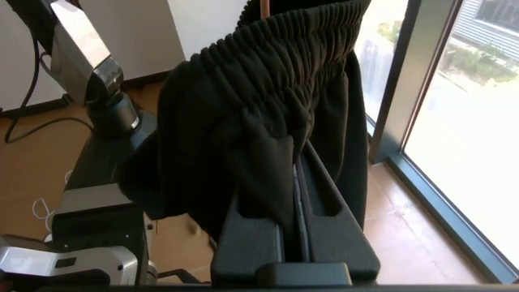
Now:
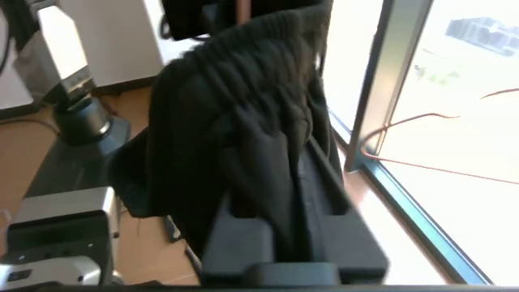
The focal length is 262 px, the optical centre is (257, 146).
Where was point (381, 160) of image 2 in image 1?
[406, 153]
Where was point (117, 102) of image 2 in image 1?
[140, 95]
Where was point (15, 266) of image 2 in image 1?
[61, 254]
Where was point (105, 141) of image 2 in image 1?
[136, 136]
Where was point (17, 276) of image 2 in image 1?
[63, 263]
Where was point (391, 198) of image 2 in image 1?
[416, 190]
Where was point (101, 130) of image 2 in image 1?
[133, 125]
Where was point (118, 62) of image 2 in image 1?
[139, 56]
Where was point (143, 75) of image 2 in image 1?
[162, 69]
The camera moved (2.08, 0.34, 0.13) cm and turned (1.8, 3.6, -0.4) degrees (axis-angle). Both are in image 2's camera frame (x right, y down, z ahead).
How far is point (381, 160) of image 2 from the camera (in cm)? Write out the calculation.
Same point in image 1: (406, 153)
Lens distortion: small
Corrected for the turn = (406, 153) rotated by (-1.8, -3.6, 0.4) degrees = (385, 162)
Parallax in x = 385 − 381 = 4 px, too small to triangulate
Estimated depth ≈ 151.5 cm
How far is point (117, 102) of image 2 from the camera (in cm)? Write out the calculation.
Same point in image 1: (140, 95)
Lens distortion: small
Corrected for the turn = (140, 95) rotated by (-1.8, -3.6, 0.4) degrees = (121, 101)
Parallax in x = 121 − 117 = 4 px, too small to triangulate
Estimated depth ≈ 227.6 cm
